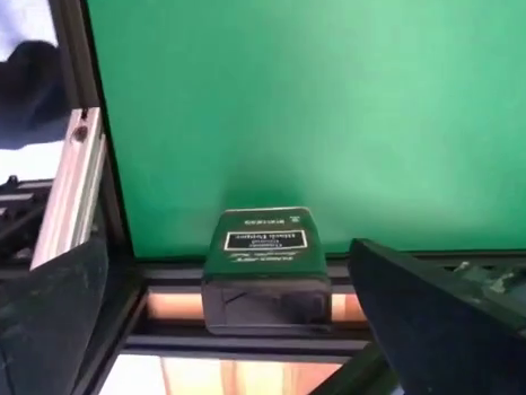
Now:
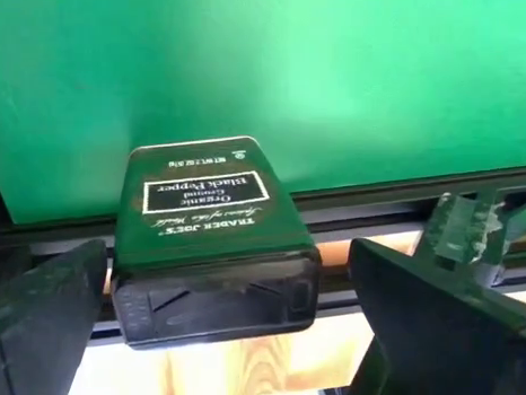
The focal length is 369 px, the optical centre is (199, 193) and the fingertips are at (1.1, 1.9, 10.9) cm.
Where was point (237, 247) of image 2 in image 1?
[277, 270]
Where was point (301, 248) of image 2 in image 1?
[318, 274]
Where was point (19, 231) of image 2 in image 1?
[139, 262]
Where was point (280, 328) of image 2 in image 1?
[304, 327]
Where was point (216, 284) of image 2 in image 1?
[262, 291]
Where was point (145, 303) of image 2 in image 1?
[219, 297]
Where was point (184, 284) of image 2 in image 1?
[243, 288]
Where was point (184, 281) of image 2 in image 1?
[243, 286]
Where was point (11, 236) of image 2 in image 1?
[133, 265]
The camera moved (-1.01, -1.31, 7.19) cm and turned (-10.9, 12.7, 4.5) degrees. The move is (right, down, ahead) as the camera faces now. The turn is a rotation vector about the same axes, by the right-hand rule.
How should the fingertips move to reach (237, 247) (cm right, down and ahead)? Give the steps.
Same point in image 1: (277, 270)
Lens distortion: small
Corrected for the turn = (277, 270) rotated by (10.9, -12.7, -4.5) degrees = (196, 195)
Parallax in y = 195 - 247 = -52 px
Pixels from centre = 195 - 193 = 2 px
Depth = (focal length × move down - pixels from centre × move ahead) / parallax = (369 × (-1.31) - 2 × 7.19) / (-52) = (-483.39 - 14.38) / (-52) = -497.77 / (-52) = 9.6 cm
Right of the camera = (x - centre x) × depth / focal length = (237 - 199) × 9.6 / 369 = 1.0 cm
Down from the camera = (y - centre y) × depth / focal length = (247 - 193) × 9.6 / 369 = 1.4 cm
From the fingertips = (right, down, depth) - fingertips = (1.0, 1.4, 9.6) - (1.1, 1.9, 10.9) = (-0.1, -0.5, -1.3) cm
Would closing now pinch that exact spot? yes
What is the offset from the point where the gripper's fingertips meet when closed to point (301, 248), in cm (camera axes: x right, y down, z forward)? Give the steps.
Same point in image 1: (318, 274)
Lens distortion: small
Corrected for the turn = (318, 274) rotated by (10.9, -12.7, -4.5) degrees = (234, 195)
Parallax in x = 234 - 301 = -67 px
Pixels from centre = 234 - 199 = 35 px
Depth = (focal length × move right - pixels from centre × move ahead) / parallax = (369 × (-1.01) - 35 × 7.19) / (-67) = (-372.69 - 251.65) / (-67) = -624.34 / (-67) = 9.3 cm
Right of the camera = (x - centre x) × depth / focal length = (301 - 199) × 9.3 / 369 = 2.6 cm
Down from the camera = (y - centre y) × depth / focal length = (248 - 193) × 9.3 / 369 = 1.4 cm
From the fingertips = (right, down, depth) - fingertips = (2.6, 1.4, 9.3) - (1.1, 1.9, 10.9) = (1.5, -0.5, -1.6) cm
Would closing now pinch that exact spot? yes
